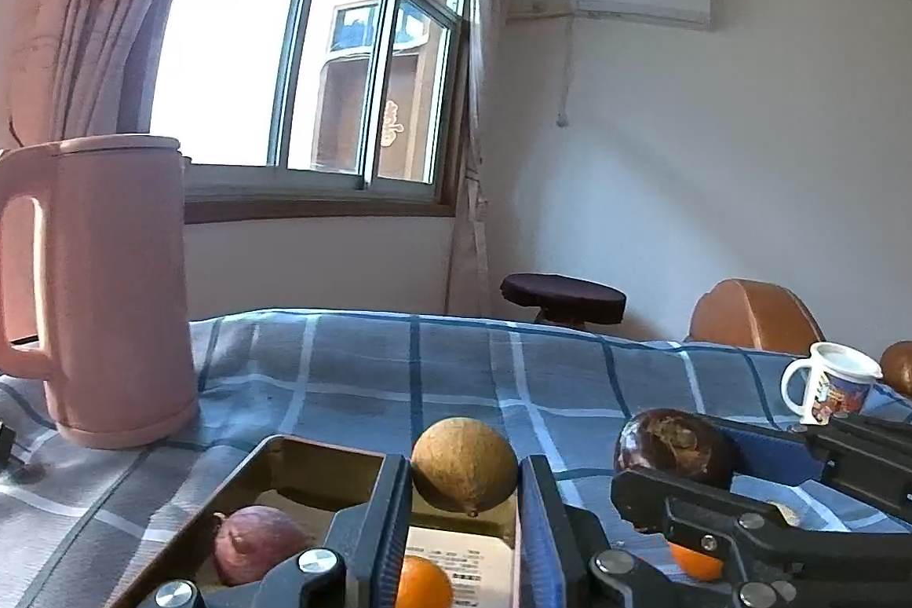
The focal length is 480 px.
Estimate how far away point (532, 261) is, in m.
2.719
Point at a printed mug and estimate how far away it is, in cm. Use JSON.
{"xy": [840, 371], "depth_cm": 40.6}
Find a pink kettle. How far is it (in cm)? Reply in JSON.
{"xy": [112, 357], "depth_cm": 28.0}
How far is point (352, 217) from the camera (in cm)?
173.6
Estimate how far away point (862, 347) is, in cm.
200.0
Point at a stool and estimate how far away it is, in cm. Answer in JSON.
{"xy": [566, 301], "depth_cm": 214.8}
